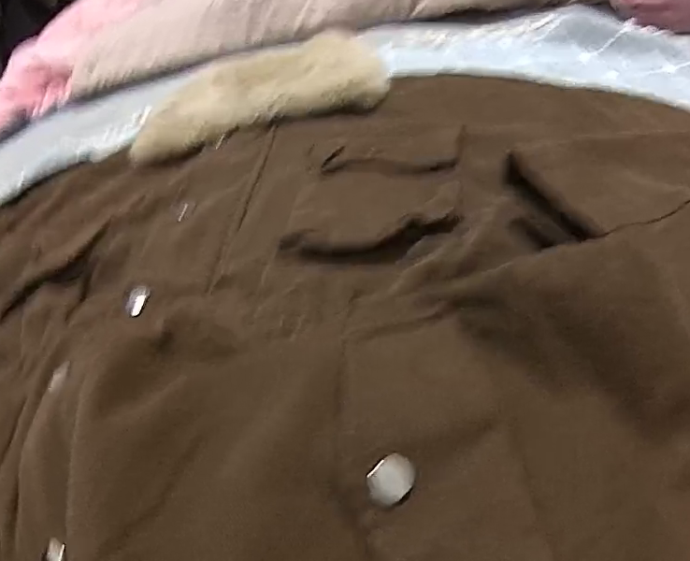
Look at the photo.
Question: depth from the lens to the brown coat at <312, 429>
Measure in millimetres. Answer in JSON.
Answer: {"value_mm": 201}

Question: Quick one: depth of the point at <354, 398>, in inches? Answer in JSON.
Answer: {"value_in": 8.4}

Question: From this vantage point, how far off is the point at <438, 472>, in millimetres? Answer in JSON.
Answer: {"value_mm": 194}

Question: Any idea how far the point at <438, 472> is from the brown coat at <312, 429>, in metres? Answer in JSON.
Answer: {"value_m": 0.048}

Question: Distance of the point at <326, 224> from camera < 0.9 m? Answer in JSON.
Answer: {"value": true}

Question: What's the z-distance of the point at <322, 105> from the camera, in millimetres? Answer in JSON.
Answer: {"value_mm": 503}

